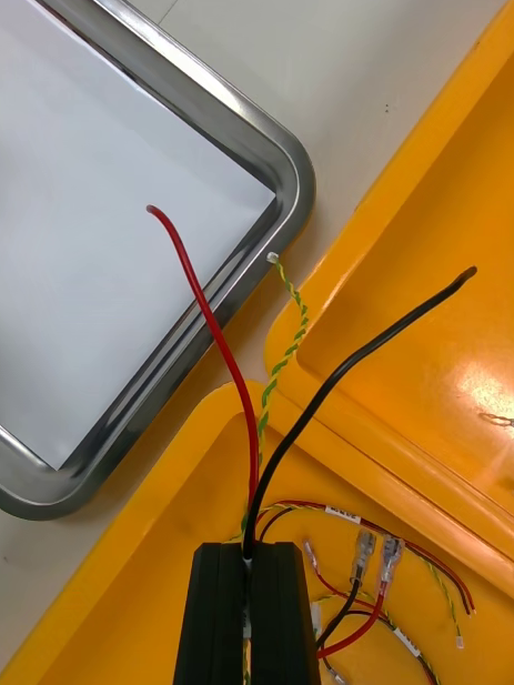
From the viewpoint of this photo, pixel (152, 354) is 10 inches away.
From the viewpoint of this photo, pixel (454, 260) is 11 inches away.
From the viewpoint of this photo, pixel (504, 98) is 11 inches away.
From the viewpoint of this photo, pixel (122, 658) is 11 inches away.
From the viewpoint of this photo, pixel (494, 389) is 11 inches away.
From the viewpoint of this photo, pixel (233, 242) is 10 inches away.
